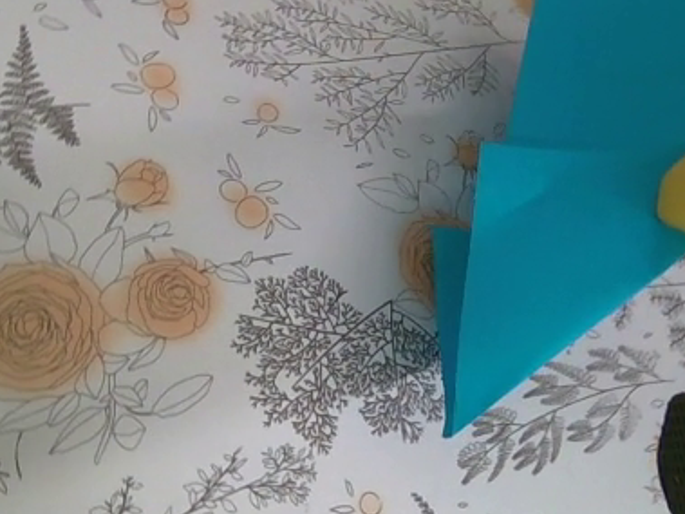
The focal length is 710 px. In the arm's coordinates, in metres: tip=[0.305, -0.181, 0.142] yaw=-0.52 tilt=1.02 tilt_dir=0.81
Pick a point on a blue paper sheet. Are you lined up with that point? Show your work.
Blue paper sheet: at (655, 38)
Where the gripper would land if lowered straight down: (153, 508)
Offset right in the image ~ 0.140 m
Offset up in the image ~ 0.138 m
Image right, in the arm's axes = (cos(yaw), sin(yaw)) = (cos(-0.52), sin(-0.52)) = (0.868, -0.497)
Image up, in the arm's axes = (-sin(yaw), cos(yaw)) = (0.497, 0.868)
Move = offset right * image right + offset up * image up = 0.140 * (0.868, -0.497) + 0.138 * (0.497, 0.868) = (0.190, 0.050) m
Target = tip + move = (0.305, -0.181) + (0.190, 0.050) = (0.495, -0.131) m
Length of the move = sqrt(0.190**2 + 0.050**2) = 0.196 m
Lined up (within 0.02 m)? 0.196 >= 0.02, so no
